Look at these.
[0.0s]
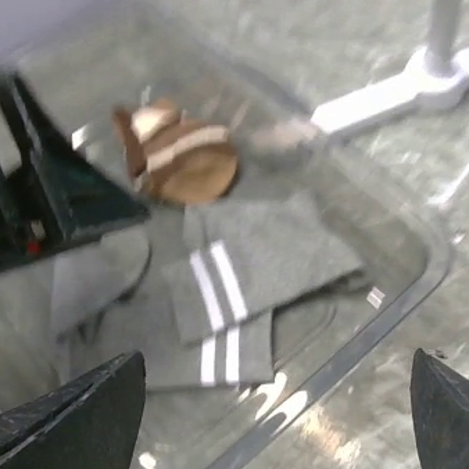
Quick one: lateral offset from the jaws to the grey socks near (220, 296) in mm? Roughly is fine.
left: 54 mm
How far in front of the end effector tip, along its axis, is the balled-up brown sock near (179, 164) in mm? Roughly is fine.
roughly 325 mm
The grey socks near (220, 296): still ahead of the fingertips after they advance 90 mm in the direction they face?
yep
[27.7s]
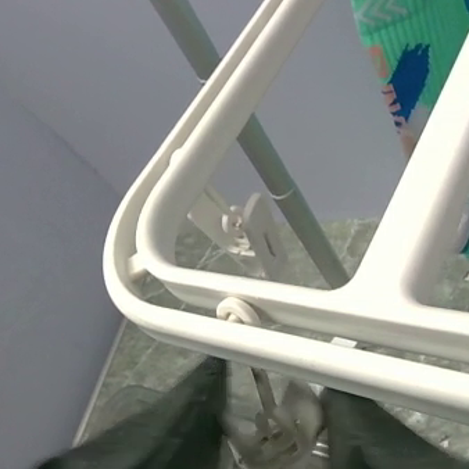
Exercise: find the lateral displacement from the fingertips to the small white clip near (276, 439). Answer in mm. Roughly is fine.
right: 1 mm
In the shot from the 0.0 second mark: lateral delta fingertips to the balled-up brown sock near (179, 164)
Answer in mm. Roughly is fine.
left: 101 mm
